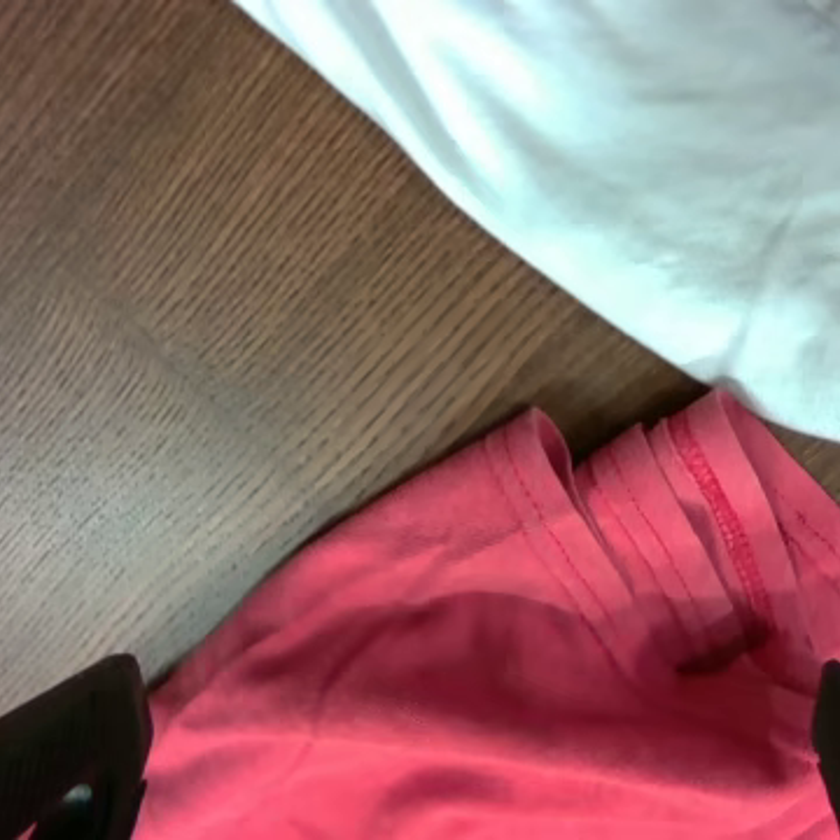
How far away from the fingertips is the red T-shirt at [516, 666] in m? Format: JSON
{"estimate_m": 0.116}
